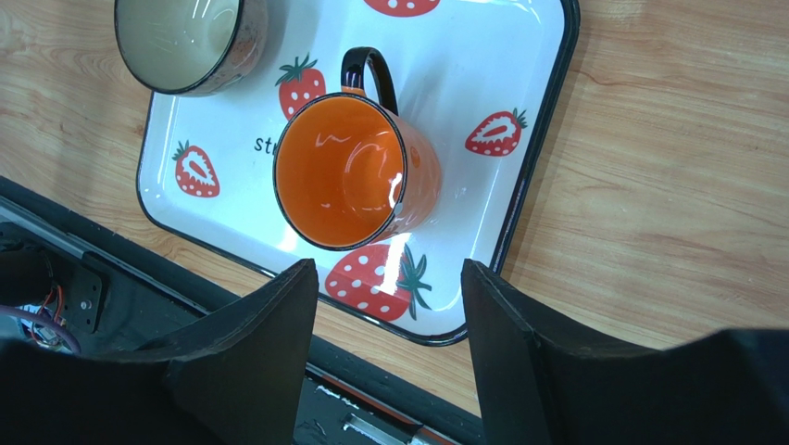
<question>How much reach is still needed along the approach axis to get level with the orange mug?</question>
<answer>0.145 m</answer>
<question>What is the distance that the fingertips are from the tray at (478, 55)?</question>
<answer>0.195 m</answer>
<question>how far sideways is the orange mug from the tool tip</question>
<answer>Left by 0.024 m</answer>
